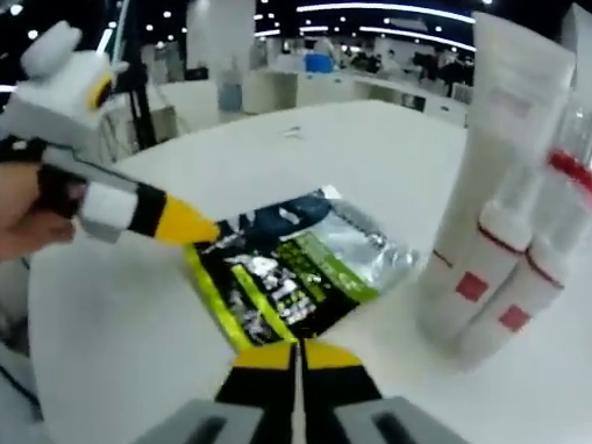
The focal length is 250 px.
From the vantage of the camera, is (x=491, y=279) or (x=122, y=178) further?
(x=122, y=178)

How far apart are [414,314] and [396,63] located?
4.90 m

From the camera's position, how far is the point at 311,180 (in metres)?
0.28

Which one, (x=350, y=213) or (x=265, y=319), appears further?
(x=350, y=213)

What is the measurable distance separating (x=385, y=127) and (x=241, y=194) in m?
0.42

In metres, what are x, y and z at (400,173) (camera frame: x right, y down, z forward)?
(0.144, -0.068, 0.311)

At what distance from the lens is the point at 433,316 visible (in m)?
0.12

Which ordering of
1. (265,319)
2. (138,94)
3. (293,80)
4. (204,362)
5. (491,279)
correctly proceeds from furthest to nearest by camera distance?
(293,80) → (138,94) → (265,319) → (204,362) → (491,279)

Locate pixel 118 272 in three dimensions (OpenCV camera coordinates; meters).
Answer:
(-0.150, 0.041, 0.161)

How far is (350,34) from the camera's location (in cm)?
371.0

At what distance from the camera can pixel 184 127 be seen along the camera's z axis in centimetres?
176.7

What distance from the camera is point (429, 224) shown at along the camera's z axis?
0.723 ft

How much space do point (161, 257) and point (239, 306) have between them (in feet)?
0.28

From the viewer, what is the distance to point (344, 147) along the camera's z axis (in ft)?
1.25

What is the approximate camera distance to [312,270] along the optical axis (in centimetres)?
17.0

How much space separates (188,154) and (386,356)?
380mm

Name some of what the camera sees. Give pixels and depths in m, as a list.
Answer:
- upright tubes (496, 249): 0.080 m

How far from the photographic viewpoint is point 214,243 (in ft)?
0.61
